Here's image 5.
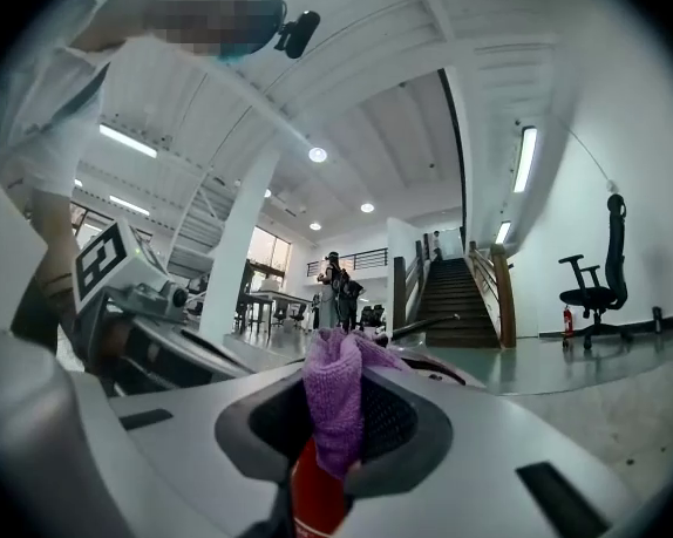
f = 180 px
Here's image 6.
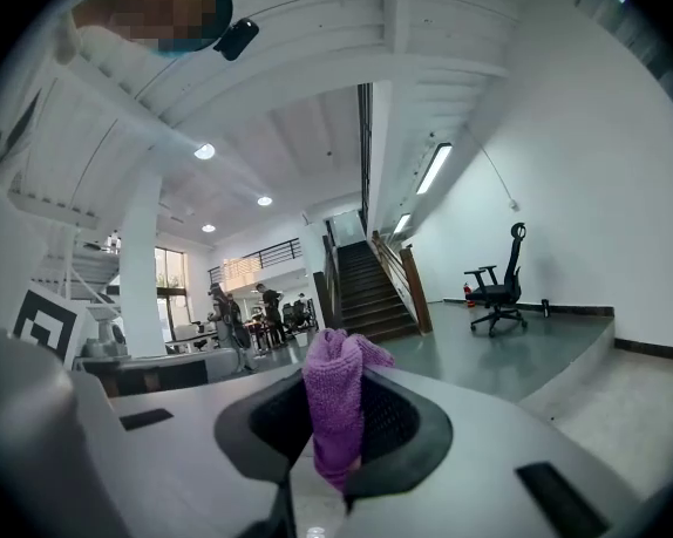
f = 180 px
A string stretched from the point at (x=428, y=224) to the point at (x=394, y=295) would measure 2.02 m.
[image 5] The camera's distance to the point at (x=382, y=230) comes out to 7.58 m.
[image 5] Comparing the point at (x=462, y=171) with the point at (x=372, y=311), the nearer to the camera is the point at (x=462, y=171).
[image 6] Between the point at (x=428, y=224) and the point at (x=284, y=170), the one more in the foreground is the point at (x=428, y=224).
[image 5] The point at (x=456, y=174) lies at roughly 5.17 m from the camera.
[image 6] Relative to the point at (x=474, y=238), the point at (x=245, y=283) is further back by 4.43 m.
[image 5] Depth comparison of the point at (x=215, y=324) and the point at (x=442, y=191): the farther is the point at (x=442, y=191).
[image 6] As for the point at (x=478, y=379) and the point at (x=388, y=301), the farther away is the point at (x=388, y=301).
